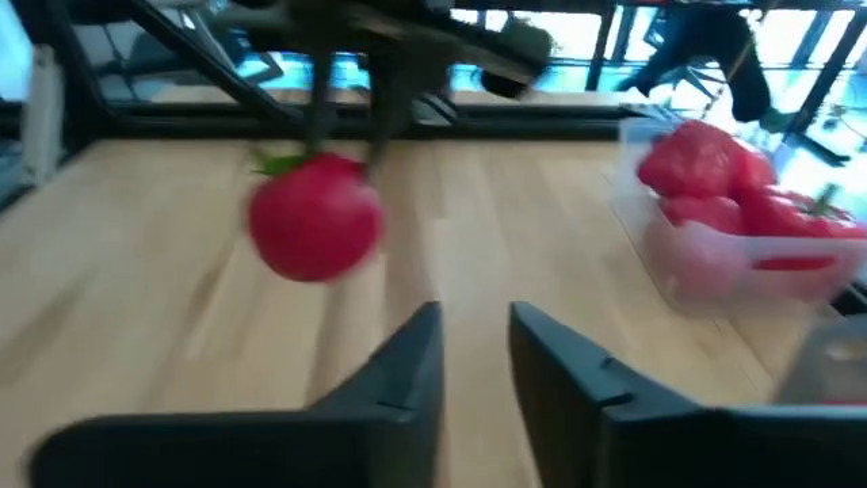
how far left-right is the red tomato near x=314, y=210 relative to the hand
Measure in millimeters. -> Left 68 mm.
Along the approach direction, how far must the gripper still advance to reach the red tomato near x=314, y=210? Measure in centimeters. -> 10 cm.
